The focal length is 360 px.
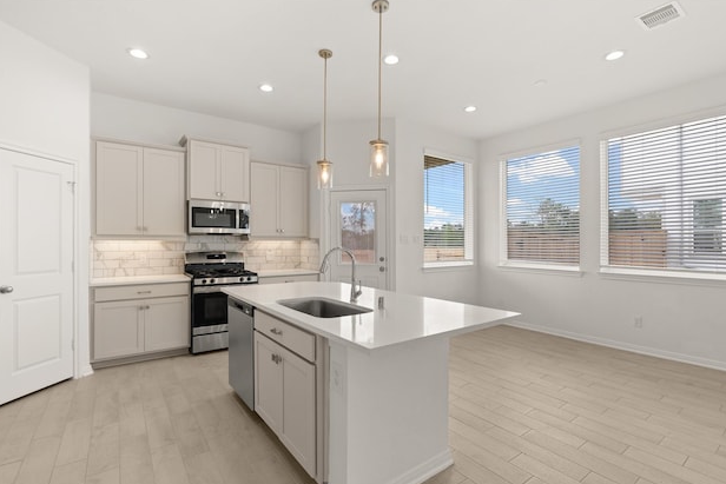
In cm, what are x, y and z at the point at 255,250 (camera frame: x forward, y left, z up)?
(513, 153, -12)

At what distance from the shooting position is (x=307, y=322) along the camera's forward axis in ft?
5.89

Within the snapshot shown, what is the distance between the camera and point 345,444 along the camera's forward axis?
65.2 inches

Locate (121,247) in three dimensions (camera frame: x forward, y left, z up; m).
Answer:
(4.19, 2.80, -0.07)

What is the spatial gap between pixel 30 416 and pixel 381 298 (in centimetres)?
275

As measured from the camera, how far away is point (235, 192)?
4.62 meters

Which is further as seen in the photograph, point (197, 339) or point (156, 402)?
point (197, 339)

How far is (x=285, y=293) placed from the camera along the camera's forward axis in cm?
273

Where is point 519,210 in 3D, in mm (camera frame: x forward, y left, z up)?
(5562, -2383, 485)

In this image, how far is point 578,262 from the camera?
4869 mm

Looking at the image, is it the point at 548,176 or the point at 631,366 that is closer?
the point at 631,366

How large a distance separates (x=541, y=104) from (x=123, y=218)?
16.5 feet

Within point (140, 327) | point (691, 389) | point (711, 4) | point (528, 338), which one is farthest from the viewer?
point (528, 338)

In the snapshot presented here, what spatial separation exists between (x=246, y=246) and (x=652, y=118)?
17.0 feet

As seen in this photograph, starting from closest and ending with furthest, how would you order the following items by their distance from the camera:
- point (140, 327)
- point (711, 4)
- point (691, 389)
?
point (711, 4), point (691, 389), point (140, 327)

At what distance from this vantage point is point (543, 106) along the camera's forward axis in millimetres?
4510

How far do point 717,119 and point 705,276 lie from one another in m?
1.63

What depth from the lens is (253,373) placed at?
8.43ft

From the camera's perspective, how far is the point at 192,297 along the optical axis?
4.05 meters

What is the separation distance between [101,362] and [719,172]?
661 centimetres

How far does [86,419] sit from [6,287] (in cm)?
127

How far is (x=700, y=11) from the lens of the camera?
2666 mm

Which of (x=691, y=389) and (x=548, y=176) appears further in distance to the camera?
(x=548, y=176)
